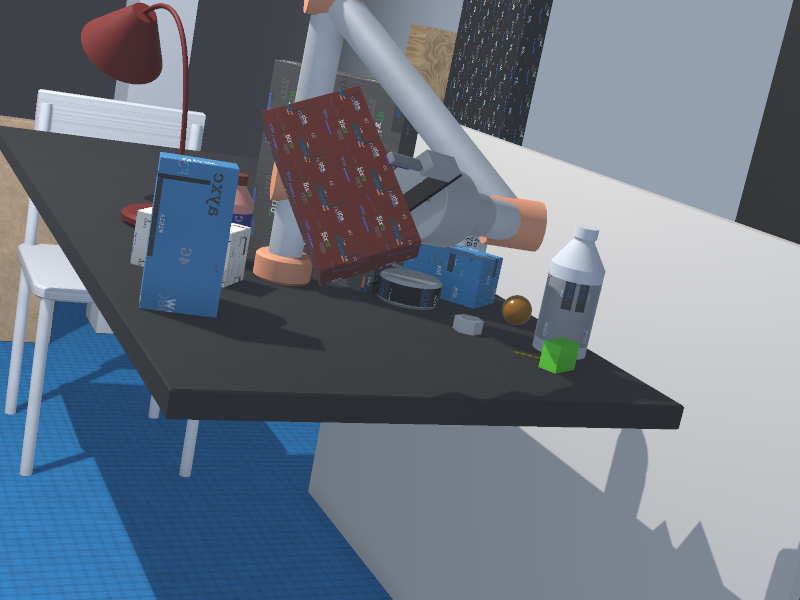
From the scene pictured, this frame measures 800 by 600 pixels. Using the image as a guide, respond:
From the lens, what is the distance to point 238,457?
119.43 inches

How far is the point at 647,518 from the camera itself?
1.729m

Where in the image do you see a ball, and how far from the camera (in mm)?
[517,310], 1510 mm

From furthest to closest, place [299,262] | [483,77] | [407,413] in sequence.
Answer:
[483,77], [299,262], [407,413]

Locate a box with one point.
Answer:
(460, 273)

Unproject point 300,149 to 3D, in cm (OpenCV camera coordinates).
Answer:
(-9.3, -14.0, 107.1)

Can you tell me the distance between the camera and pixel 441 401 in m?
1.174

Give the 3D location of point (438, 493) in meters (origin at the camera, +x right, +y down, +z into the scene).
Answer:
(0.077, 0.387, 2.307)

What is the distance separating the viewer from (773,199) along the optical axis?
2.545m

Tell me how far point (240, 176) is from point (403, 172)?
1.349ft

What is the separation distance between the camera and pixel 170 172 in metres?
1.240

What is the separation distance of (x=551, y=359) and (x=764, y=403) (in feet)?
1.205

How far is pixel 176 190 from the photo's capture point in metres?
1.247

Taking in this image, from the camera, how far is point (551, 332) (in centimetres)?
141.2

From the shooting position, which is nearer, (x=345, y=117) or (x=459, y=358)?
(x=345, y=117)

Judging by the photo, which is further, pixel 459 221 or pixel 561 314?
pixel 561 314

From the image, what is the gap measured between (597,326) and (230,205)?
2.640ft

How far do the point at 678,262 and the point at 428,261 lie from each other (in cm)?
38.7

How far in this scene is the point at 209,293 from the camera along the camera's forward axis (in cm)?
128.6
